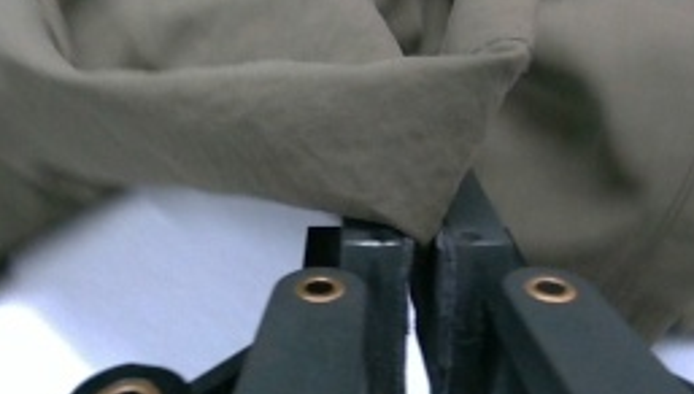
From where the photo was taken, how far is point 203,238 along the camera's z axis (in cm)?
18.4

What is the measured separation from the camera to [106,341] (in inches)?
6.62

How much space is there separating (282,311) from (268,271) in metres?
0.111

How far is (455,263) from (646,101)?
88 mm

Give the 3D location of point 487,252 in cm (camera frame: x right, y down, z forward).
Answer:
(1.9, 0.7, 7.8)

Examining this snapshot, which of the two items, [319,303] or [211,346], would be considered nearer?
[319,303]

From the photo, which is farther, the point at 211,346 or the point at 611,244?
the point at 211,346

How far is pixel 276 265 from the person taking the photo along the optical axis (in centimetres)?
17.8

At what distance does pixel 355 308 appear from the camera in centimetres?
6.8

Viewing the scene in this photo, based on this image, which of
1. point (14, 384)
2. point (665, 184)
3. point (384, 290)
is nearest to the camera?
point (384, 290)

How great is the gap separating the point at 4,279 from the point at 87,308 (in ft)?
0.100

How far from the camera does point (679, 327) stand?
0.527ft

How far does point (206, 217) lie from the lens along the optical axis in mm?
189

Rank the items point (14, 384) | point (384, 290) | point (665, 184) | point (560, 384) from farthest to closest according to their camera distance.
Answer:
point (14, 384)
point (665, 184)
point (384, 290)
point (560, 384)

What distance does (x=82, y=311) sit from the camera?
17.3 cm

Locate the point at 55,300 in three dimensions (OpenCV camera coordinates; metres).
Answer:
(-0.086, 0.030, 0.175)

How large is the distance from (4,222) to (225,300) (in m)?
0.073

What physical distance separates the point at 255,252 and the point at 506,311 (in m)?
0.122

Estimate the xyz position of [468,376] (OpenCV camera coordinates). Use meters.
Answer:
(0.017, 0.024, 0.082)

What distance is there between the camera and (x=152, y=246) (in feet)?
0.602

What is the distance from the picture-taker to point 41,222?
0.186 meters

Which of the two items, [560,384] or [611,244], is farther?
[611,244]
